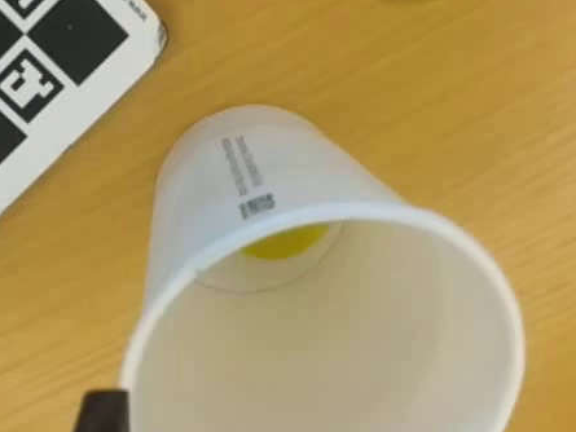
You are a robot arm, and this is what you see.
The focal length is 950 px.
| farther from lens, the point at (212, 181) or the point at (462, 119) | the point at (462, 119) |
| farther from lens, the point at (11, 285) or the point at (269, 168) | the point at (11, 285) |
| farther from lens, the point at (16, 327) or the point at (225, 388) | the point at (16, 327) |
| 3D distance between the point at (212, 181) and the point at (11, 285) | 11cm |
